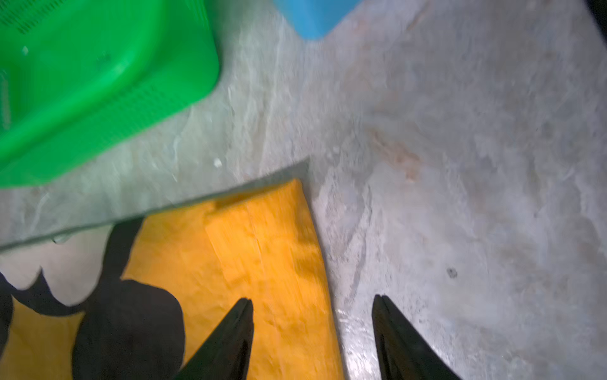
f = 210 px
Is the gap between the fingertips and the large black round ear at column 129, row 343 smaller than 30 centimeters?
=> yep
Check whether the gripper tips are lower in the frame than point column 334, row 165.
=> Yep.
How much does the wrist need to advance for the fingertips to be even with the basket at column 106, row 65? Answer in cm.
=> About 10.3 centimeters, forward only.
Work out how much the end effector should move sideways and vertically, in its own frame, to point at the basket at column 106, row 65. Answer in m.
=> The in-plane displacement from the gripper axis to the basket at column 106, row 65 amounts to 0.139 meters left and 0.093 meters up.
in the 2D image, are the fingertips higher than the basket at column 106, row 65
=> Nope.
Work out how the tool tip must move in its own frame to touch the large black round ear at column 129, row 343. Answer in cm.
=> Measured from the fingertips in gripper coordinates, the large black round ear at column 129, row 343 lies 18.6 centimeters left, 14.8 centimeters down and 6.8 centimeters forward.
